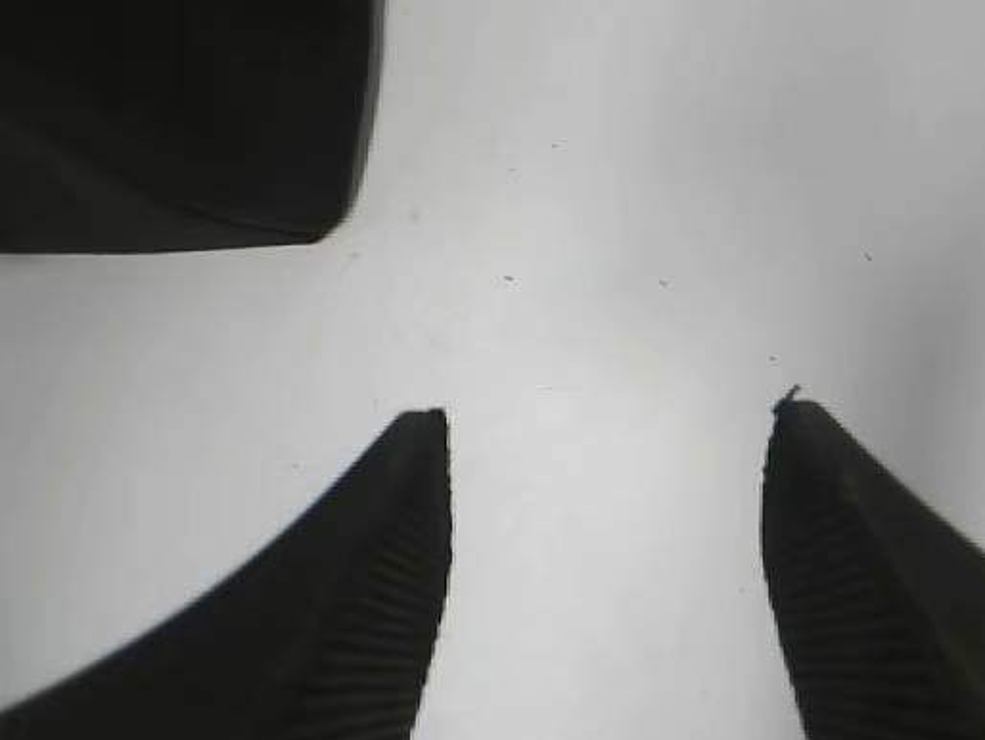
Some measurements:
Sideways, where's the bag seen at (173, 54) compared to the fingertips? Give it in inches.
left 4.1
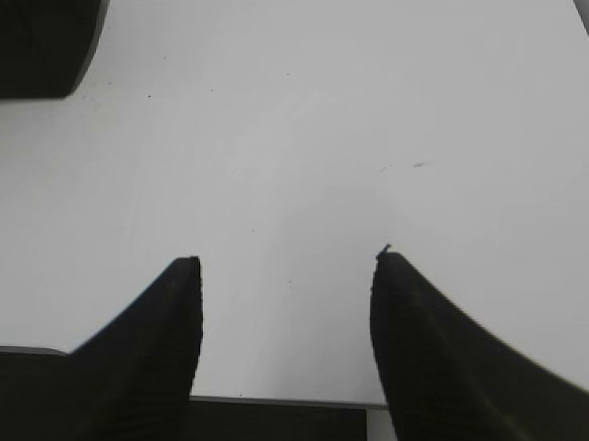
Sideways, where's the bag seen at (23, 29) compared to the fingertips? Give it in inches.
left 7.6
